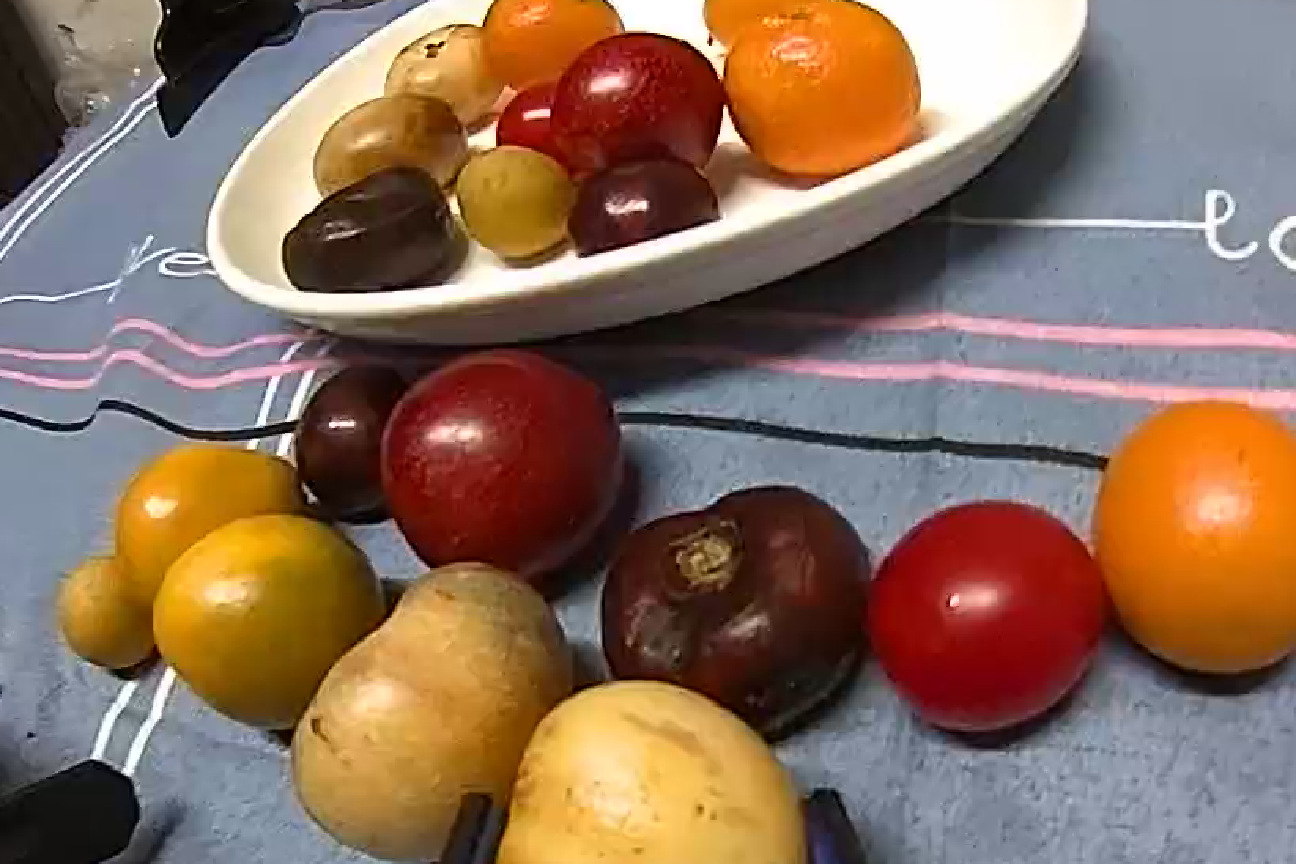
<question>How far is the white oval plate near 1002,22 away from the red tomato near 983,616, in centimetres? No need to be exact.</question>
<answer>roughly 19 cm</answer>
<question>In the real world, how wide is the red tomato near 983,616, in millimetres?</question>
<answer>roughly 32 mm</answer>
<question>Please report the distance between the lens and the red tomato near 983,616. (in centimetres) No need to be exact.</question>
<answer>roughly 12 cm</answer>
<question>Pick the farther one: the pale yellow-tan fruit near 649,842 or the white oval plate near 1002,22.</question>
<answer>the white oval plate</answer>
